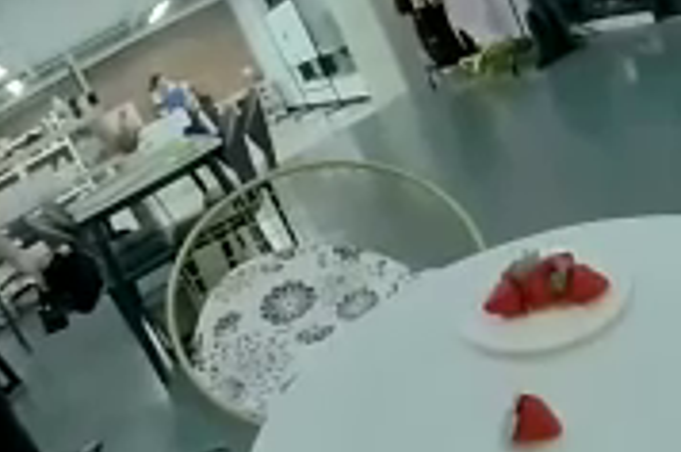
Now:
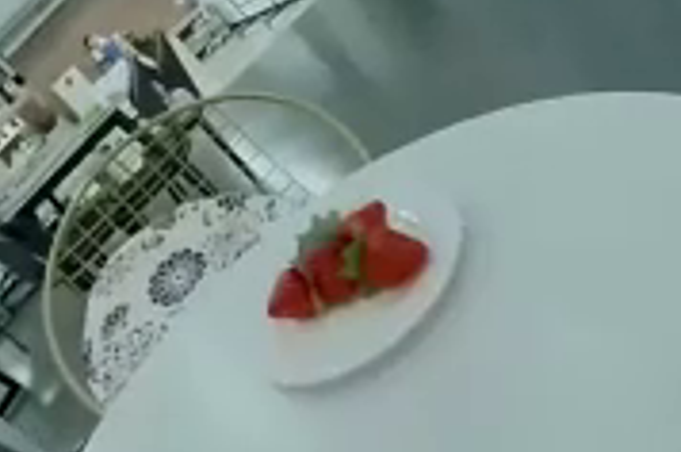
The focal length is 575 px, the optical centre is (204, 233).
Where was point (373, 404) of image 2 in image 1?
[548, 375]
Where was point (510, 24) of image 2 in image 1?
[567, 175]
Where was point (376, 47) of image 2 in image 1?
[430, 164]
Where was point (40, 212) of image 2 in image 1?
[115, 219]
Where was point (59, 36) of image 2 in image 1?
[125, 69]
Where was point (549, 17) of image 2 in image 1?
[603, 177]
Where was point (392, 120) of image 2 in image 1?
[439, 233]
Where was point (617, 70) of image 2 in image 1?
hidden
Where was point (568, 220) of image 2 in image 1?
[678, 289]
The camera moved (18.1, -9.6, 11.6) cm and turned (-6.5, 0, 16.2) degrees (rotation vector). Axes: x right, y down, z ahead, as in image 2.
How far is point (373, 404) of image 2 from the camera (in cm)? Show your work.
Same point in image 1: (548, 375)
Lens distortion: too large to triangulate
Estimated depth ≈ 26.6 cm
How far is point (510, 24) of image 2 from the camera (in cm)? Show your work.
Same point in image 1: (567, 175)
Lens distortion: too large to triangulate
Estimated depth ≈ 211.0 cm
